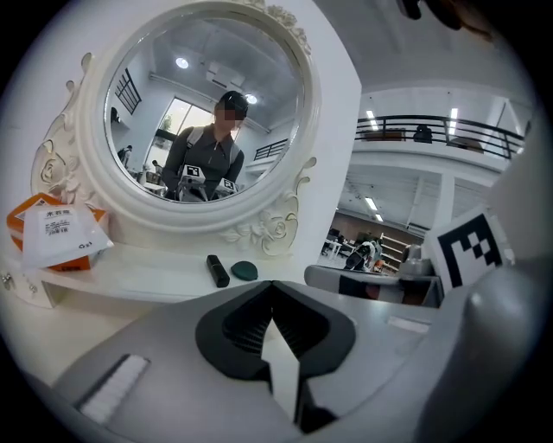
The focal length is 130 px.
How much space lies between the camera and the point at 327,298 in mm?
71

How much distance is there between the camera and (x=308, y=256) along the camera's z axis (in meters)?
0.55

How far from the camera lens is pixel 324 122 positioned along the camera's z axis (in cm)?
37.2

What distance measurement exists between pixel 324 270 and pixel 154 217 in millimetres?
258

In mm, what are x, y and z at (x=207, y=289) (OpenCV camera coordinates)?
(-98, 105, 171)

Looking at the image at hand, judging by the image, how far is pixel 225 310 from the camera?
6.1 centimetres

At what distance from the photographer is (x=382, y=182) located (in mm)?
2458

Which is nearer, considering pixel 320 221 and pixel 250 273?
pixel 250 273

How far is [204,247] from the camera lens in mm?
250

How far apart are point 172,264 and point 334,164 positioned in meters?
0.61

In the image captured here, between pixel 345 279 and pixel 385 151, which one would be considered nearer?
pixel 345 279

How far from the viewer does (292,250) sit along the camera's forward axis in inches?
16.05

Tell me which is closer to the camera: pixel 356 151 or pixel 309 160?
pixel 309 160

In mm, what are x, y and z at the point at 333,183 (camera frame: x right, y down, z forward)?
(259, -153, 525)

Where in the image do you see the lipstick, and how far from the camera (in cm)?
(216, 270), 19.6 cm

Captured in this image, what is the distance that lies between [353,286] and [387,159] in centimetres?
261.8

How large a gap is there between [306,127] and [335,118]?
0.26 meters

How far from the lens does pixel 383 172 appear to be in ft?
6.42
